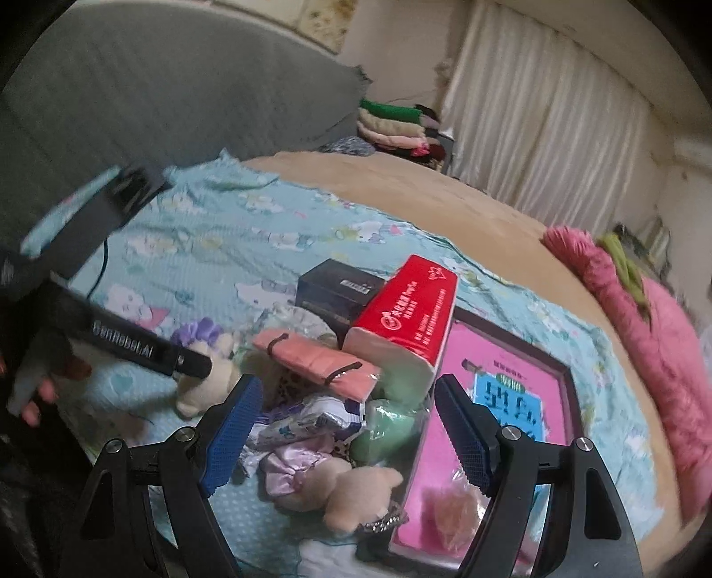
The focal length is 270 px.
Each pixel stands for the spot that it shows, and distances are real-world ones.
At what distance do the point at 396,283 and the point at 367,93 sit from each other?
2837 mm

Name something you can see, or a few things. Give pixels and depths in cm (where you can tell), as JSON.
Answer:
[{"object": "pink quilt", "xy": [645, 334]}, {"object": "dark box", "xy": [338, 289], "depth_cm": 27.5}, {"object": "printed packet", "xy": [307, 423], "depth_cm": 15.9}, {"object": "red tissue pack", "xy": [410, 311], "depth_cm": 23.3}, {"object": "green pack", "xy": [387, 431], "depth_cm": 17.6}, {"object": "pink framed board", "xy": [503, 400], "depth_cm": 27.7}]

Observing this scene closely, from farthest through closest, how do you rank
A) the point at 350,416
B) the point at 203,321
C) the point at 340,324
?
the point at 340,324
the point at 203,321
the point at 350,416

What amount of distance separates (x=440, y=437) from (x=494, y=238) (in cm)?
74.8

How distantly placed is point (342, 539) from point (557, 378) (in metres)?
0.376

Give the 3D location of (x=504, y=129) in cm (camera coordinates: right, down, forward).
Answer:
(150.8, -172.1, 198.7)

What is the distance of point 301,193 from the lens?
643mm

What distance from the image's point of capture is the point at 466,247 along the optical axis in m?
0.634

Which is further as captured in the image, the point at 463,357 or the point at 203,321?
the point at 463,357

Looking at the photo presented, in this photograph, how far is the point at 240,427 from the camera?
3.66 inches

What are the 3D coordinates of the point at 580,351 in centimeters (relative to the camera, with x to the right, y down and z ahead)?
(47.1, 9.6, 41.4)

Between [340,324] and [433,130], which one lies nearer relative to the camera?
[340,324]

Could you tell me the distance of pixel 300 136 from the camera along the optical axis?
1.093 meters

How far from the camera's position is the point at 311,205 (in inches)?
23.50

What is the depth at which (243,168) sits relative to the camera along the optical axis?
65.9 centimetres

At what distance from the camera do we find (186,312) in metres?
0.273

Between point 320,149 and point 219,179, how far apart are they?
0.899 meters

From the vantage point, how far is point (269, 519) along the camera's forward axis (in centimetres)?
14.5
